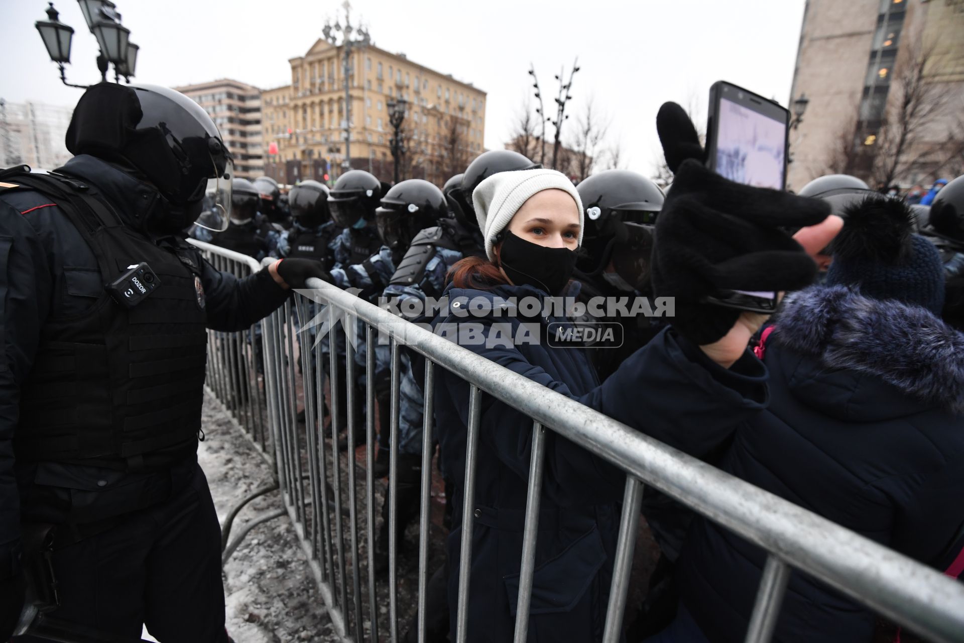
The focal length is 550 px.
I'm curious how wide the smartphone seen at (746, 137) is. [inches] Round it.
~4 inches.
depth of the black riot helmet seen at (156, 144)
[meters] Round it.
~0.98 meters.
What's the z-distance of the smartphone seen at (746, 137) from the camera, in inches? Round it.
~21 inches.
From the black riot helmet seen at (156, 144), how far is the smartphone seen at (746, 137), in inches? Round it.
~38 inches.
